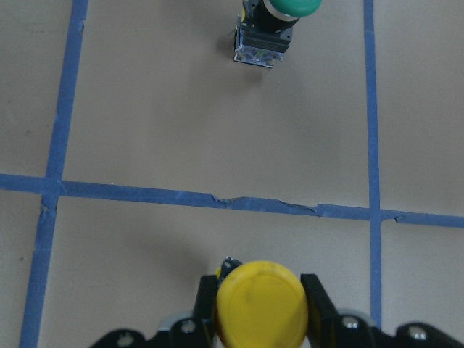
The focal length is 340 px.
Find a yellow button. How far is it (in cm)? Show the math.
Location: (262, 297)
Edge pixels: (217, 304), (307, 304)
Size in pixels = 307 − 217 = 90 px
Physical size ≈ 3.7 cm
Depth = focal length × physical size / size in pixels = 340 × 3.7 / 90 = 14.0 cm
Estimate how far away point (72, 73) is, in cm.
22.7
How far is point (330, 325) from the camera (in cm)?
11.5
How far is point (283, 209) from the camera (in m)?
0.251
